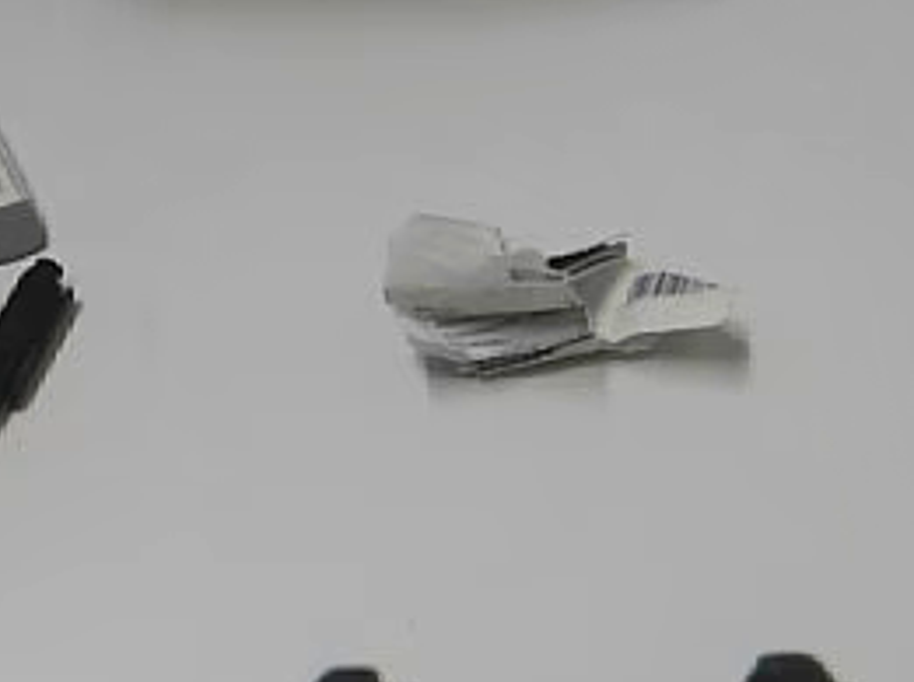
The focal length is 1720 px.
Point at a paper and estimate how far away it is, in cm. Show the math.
Pixel: (492, 306)
Edges: (387, 285), (700, 329)
Size in the image = √((700 − 387)² + (329 − 285)²) = 316 px
Physical size ≈ 7.7 cm
Distance from the camera = focal length × physical size ÷ size in the image = 1720 × 7.7 ÷ 316 = 41.9 cm
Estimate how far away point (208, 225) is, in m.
0.444
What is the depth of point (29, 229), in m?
0.436
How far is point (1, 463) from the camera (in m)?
0.395
